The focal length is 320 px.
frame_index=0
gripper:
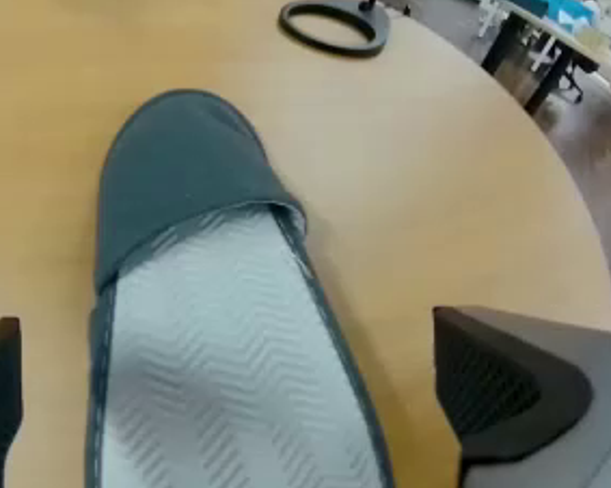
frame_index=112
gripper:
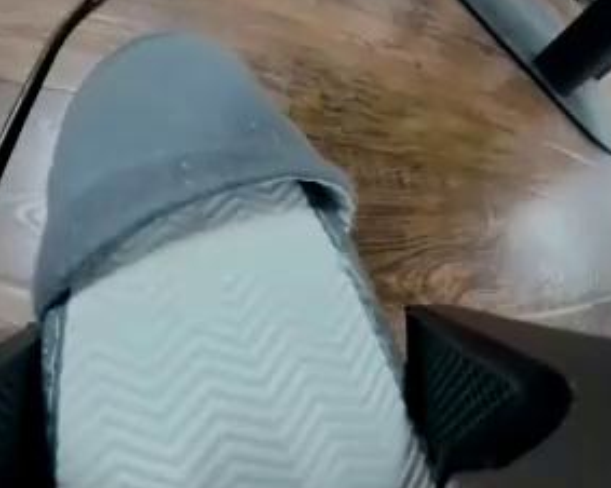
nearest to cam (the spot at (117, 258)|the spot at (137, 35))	the spot at (117, 258)
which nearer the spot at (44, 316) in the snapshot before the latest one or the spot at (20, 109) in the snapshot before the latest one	the spot at (44, 316) in the snapshot before the latest one
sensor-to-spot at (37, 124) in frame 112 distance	12.7 centimeters
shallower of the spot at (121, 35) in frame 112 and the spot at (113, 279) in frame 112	the spot at (113, 279) in frame 112
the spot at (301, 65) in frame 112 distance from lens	22.1 centimeters
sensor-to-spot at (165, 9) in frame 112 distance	18.3 centimeters
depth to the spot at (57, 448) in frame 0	12.1 centimeters
